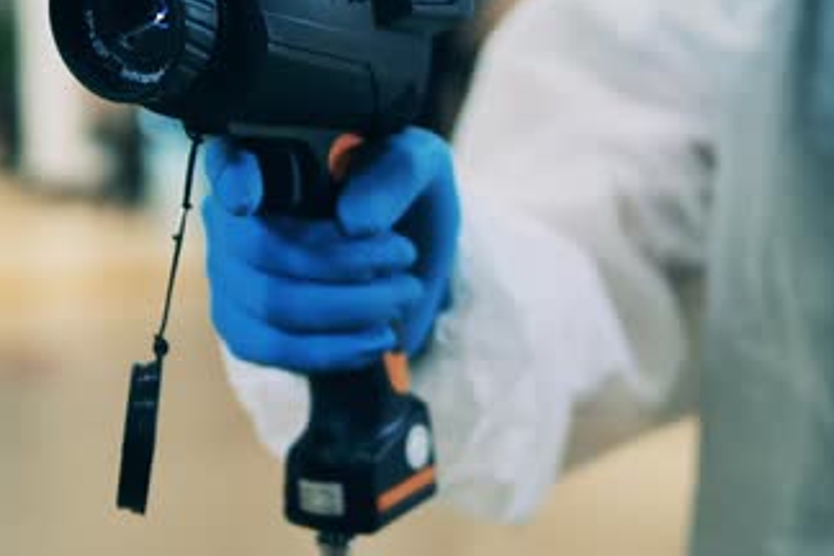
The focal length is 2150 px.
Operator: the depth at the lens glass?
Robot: Approx. 30.8 in
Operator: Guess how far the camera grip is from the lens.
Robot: Approx. 35.7 in
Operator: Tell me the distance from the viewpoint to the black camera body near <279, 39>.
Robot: Approx. 31.1 in
